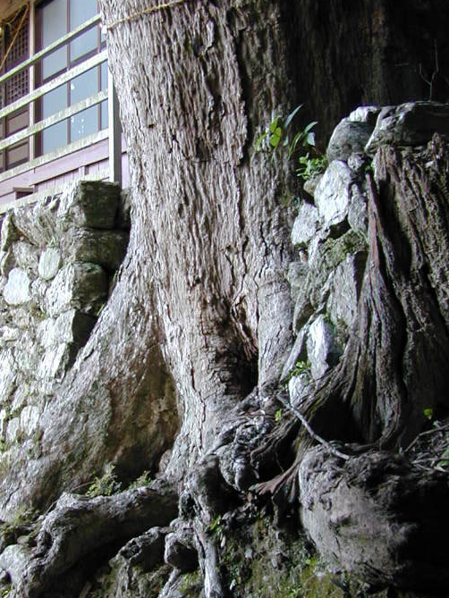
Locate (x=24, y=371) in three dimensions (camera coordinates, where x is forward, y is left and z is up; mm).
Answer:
(7531, 1790, -647)

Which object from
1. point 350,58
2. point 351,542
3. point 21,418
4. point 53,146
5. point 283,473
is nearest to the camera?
point 351,542

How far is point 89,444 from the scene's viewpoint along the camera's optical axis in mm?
5755

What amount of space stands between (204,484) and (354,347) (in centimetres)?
82

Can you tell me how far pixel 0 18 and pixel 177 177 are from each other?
29.6 feet

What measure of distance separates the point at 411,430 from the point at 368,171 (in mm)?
1149

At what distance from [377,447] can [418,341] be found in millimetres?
450

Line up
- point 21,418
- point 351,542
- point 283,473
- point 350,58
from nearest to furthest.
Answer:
point 351,542 → point 283,473 → point 350,58 → point 21,418

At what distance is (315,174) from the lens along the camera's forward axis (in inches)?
174

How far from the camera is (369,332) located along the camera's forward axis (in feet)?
11.0

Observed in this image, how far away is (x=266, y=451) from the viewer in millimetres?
3296

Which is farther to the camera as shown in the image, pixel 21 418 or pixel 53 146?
pixel 53 146

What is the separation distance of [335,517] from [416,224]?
3.98ft

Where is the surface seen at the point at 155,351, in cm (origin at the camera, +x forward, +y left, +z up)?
(584, 48, -36)

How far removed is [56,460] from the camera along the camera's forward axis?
18.9ft

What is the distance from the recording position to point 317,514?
2.79 metres

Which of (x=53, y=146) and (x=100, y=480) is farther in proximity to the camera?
(x=53, y=146)

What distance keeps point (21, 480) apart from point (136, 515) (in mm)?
1208

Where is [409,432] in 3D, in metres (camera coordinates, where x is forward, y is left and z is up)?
(3.17, -0.68, -0.49)

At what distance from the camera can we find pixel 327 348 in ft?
12.1

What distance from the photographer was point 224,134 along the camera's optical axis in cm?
476

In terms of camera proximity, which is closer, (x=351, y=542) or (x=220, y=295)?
(x=351, y=542)

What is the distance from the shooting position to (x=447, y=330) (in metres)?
3.27
